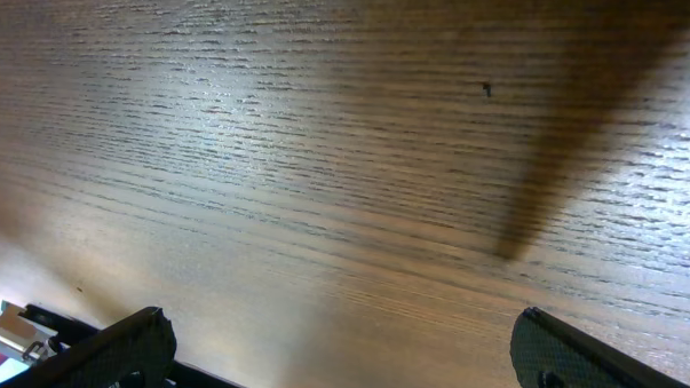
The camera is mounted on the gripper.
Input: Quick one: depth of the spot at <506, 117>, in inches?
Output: 2.8 in
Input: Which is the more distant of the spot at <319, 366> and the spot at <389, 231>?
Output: the spot at <319, 366>
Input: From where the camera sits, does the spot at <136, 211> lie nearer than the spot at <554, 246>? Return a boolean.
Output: false
